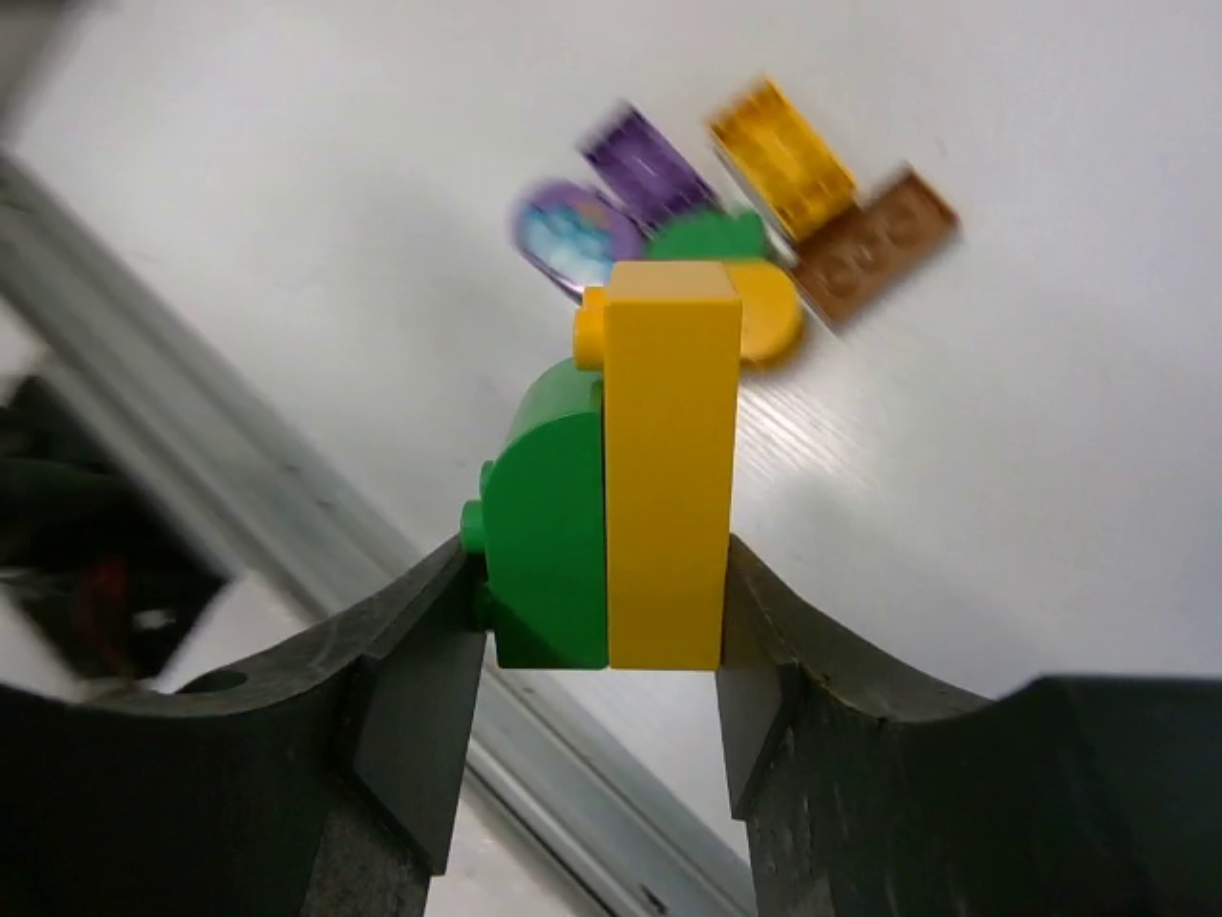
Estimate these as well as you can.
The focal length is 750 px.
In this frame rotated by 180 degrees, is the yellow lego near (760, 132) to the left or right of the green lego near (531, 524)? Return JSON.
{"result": "left"}
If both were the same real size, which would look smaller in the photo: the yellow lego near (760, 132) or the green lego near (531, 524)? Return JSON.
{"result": "the yellow lego"}
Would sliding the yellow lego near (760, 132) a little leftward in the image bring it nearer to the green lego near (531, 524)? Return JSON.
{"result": "yes"}
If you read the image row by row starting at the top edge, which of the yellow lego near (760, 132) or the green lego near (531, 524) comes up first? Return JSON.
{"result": "the yellow lego"}
